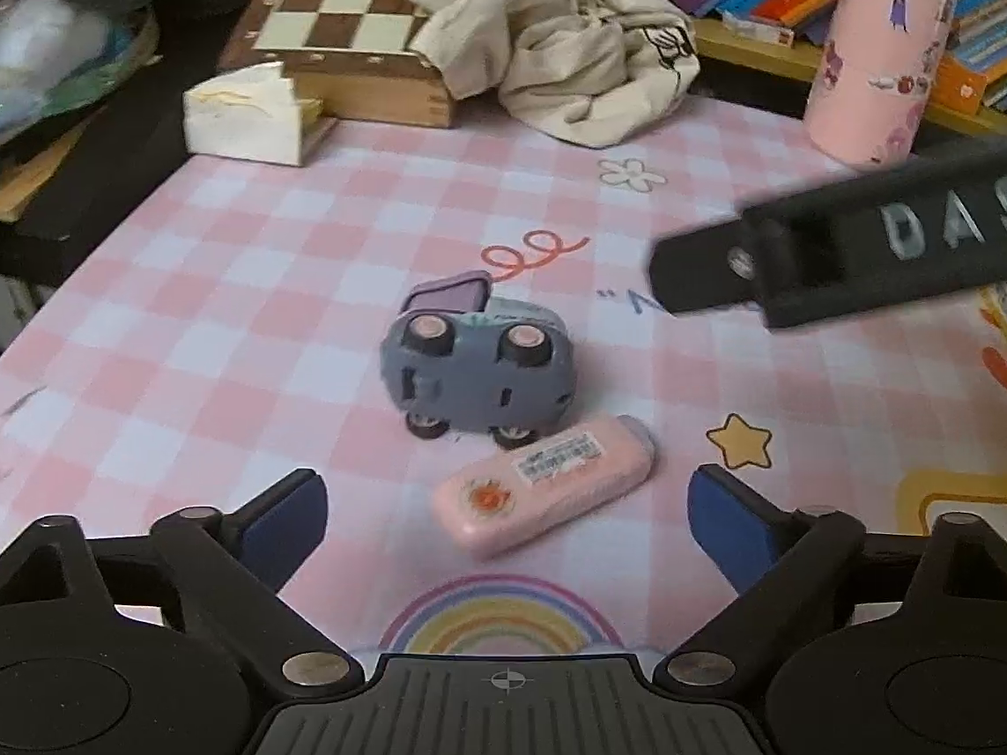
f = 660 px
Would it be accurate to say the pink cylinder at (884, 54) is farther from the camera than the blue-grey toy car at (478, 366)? Yes
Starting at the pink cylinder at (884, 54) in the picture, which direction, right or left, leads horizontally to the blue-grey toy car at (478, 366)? Left
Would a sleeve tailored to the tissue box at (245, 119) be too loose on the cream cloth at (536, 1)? No
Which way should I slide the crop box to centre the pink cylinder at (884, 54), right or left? Right
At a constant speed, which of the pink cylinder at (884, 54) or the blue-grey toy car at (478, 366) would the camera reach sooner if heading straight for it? The blue-grey toy car
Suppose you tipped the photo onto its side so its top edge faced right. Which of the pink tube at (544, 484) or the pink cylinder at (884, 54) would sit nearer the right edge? The pink cylinder
